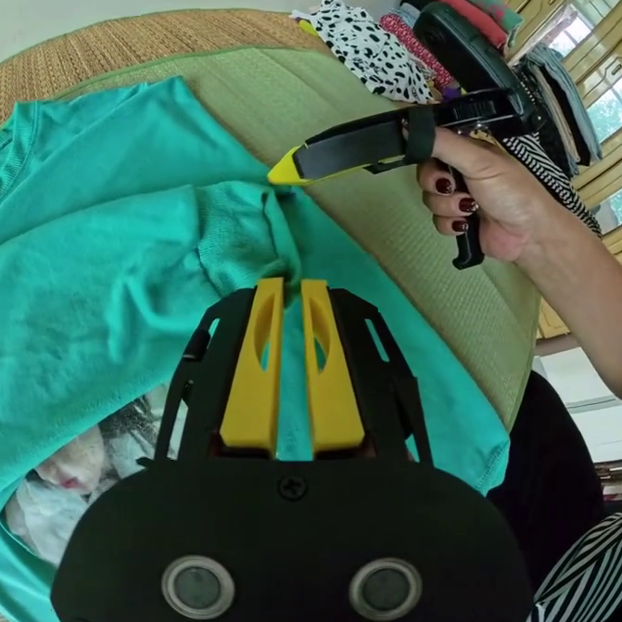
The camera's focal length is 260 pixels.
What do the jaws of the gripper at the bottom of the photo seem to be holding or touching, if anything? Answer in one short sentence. They are right at a fold of the teal garment, though it's hard to tell whether they are gripping it.
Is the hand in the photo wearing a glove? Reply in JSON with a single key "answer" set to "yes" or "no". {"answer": "no"}
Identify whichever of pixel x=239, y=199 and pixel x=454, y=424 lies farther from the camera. Pixel x=454, y=424
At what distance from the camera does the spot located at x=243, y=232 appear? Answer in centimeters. 17.9 centimeters
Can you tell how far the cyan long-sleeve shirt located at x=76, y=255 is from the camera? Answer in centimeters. 13.0 centimeters
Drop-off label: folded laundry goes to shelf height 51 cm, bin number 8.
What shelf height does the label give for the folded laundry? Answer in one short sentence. The label gives a shelf height of 51 cm.
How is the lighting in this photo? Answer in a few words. Bright, with daylight from windows
